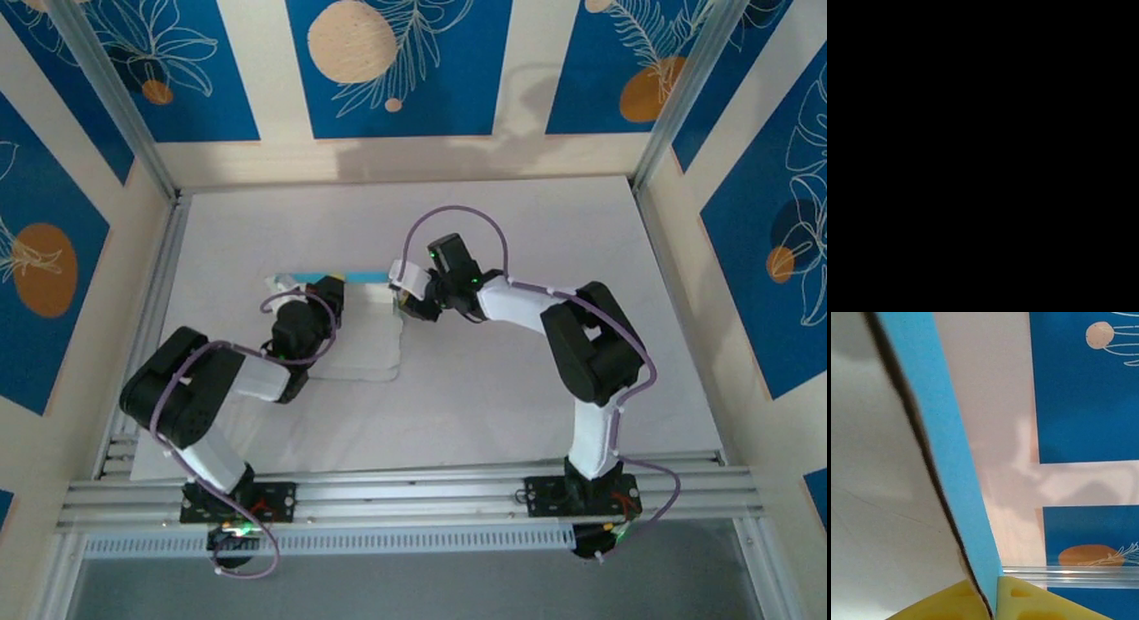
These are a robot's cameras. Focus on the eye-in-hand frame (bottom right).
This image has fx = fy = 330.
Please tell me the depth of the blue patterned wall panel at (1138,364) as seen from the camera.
Its depth is about 17.4 in.

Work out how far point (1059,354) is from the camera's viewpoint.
It's roughly 17.5 in from the lens.

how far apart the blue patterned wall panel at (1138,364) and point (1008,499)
Around 13.7 in, point to point.

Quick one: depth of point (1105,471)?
Somewhere near 23.2 in.

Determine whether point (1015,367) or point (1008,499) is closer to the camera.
Point (1015,367) is in front.

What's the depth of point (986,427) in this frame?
Point (986,427) sits about 21.4 in away.

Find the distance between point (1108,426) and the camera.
About 20.4 in.

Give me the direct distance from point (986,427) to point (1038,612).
Roughly 19.0 in.

